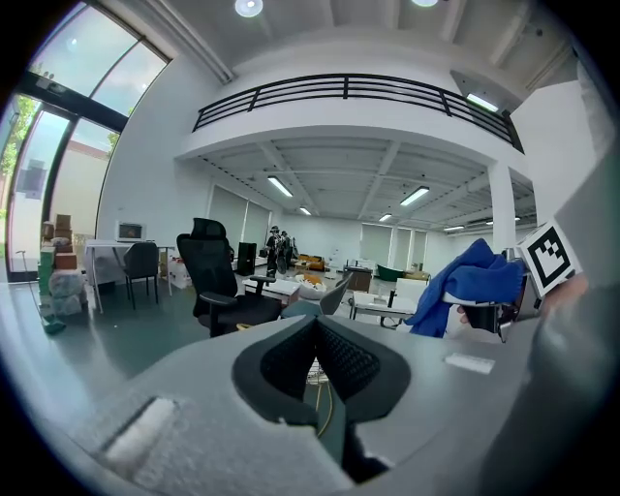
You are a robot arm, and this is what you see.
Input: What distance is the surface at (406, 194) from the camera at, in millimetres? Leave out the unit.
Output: 3269
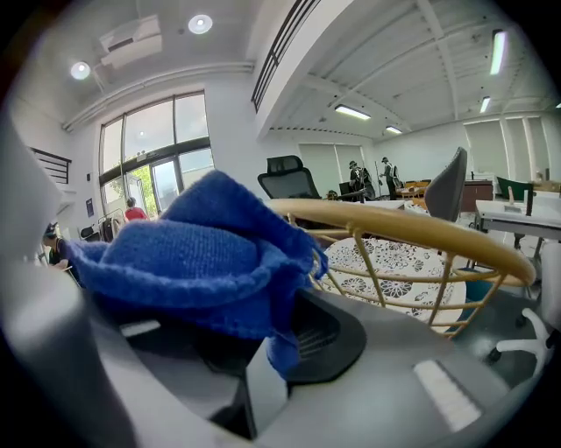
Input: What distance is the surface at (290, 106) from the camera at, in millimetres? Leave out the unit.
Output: 2246
